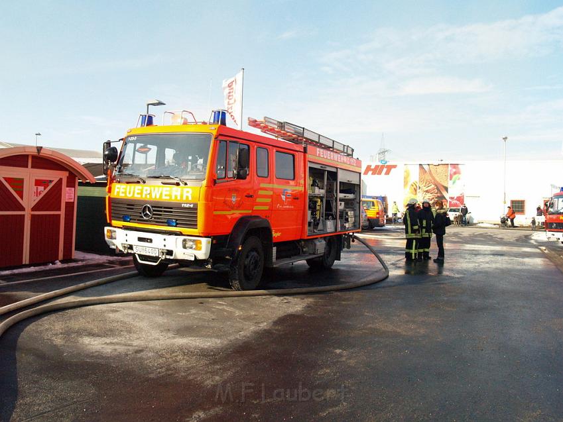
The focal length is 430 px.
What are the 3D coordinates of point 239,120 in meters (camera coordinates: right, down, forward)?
(-1.33, -2.83, 13.60)

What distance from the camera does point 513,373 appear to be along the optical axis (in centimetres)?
421

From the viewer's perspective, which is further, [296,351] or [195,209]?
[195,209]

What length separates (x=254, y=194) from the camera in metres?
7.43

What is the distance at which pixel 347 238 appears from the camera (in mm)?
11655

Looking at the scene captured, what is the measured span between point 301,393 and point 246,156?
4.08 meters

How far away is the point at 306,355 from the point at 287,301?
2.43m

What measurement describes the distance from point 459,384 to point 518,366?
3.05ft

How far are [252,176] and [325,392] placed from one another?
439 centimetres

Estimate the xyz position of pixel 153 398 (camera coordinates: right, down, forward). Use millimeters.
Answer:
(-1020, 1496, 3460)

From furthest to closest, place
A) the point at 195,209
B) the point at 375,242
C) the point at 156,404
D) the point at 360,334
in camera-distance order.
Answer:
1. the point at 375,242
2. the point at 195,209
3. the point at 360,334
4. the point at 156,404

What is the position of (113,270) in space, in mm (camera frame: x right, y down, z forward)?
(-3639, 1289, 9378)

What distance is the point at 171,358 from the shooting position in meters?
4.35

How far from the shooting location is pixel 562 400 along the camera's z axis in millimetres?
3608

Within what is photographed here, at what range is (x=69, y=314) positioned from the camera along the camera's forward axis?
5690 mm

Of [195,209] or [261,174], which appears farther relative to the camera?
[261,174]

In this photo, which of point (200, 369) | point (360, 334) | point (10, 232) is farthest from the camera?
point (10, 232)

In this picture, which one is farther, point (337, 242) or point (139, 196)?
point (337, 242)

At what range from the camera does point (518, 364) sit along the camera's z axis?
4.44 m

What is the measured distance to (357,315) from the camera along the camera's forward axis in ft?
20.4

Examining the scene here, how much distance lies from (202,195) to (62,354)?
2.83m

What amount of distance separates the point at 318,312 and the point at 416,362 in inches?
82.1

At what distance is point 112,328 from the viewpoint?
5.19 meters
